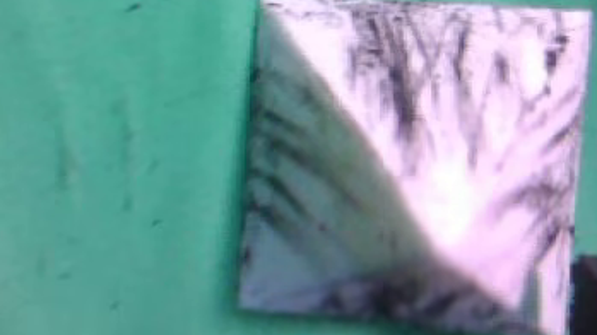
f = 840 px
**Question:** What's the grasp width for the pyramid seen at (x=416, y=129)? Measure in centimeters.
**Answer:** 6.0 cm

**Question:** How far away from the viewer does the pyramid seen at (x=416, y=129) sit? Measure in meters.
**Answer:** 0.151 m

